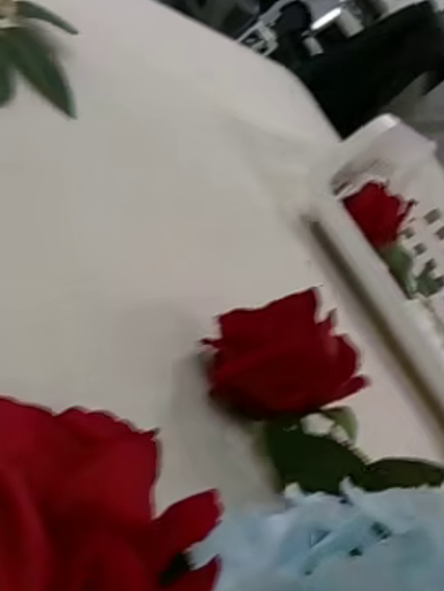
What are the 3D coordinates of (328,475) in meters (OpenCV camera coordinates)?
(0.055, 0.094, 0.320)

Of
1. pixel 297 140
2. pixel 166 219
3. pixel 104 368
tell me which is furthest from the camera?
pixel 297 140

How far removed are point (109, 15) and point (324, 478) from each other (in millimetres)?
427

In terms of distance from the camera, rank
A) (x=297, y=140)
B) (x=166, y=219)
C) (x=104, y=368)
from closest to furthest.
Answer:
(x=104, y=368) → (x=166, y=219) → (x=297, y=140)

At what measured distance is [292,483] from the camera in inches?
12.83

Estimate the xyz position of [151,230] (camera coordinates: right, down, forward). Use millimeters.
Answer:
(-42, -38, 396)

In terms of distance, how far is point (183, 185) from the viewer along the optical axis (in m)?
0.47

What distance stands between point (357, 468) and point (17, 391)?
6.84 inches

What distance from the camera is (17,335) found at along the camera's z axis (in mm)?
263

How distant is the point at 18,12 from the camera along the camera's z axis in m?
0.42

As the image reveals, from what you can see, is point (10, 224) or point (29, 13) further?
point (29, 13)

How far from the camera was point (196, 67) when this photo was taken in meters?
0.66

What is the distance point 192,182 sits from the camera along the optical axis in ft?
1.59

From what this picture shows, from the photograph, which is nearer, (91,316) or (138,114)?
(91,316)

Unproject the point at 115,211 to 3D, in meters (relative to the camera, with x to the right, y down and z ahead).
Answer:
(-0.060, -0.047, 0.379)

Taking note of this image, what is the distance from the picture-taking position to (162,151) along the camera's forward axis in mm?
478

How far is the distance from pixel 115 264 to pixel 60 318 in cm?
6.4

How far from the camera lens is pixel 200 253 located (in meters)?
0.43

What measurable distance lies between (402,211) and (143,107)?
285 mm

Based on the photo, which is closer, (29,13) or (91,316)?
(91,316)

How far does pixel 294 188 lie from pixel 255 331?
1.237 ft

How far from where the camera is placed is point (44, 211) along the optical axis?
0.33 meters

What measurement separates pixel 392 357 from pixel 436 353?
0.05 metres
